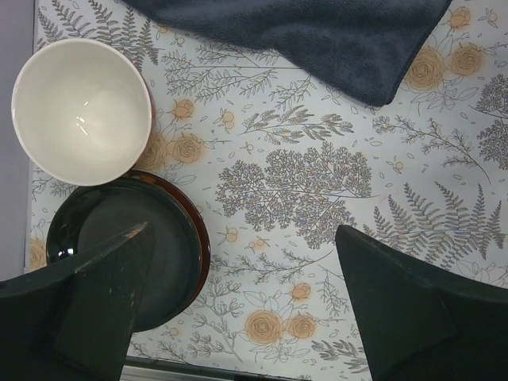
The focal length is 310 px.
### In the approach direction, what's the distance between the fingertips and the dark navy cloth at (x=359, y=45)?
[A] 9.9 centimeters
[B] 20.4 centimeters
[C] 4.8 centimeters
B

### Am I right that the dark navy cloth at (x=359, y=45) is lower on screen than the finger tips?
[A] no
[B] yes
A

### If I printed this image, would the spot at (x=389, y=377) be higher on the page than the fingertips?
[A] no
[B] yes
A

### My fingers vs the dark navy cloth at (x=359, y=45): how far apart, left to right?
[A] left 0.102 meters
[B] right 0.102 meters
B

